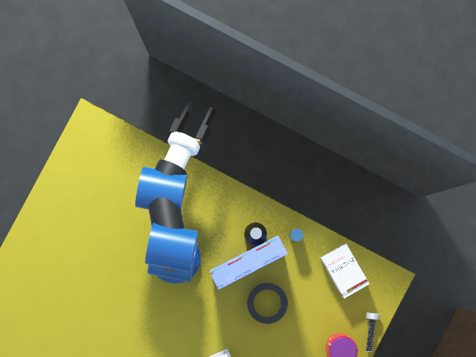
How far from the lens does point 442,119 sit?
4.246m

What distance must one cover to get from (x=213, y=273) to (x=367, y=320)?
20.46 inches

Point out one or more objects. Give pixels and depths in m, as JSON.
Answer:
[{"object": "box", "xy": [248, 262], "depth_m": 3.084}, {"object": "cylinder", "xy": [296, 235], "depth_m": 3.288}]

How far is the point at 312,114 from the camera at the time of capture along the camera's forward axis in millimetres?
3608

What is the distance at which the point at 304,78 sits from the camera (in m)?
3.043

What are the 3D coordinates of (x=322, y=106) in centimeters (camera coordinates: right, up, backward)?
(23.1, 19.7, -335.0)

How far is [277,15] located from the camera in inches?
167.98

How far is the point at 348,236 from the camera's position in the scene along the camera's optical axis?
4223 mm

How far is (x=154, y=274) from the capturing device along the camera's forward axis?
3.220 meters

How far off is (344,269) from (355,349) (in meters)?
0.223

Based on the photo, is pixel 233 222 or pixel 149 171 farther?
pixel 233 222

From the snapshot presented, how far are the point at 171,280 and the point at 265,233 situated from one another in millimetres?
306

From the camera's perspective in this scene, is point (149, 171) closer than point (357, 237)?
Yes

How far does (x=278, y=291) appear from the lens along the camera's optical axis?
10.941 ft

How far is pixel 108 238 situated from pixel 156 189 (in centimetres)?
35.1

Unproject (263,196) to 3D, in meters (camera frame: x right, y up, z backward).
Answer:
(0.071, -0.050, -3.374)

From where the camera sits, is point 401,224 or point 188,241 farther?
point 401,224

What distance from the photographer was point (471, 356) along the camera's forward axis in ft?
11.931
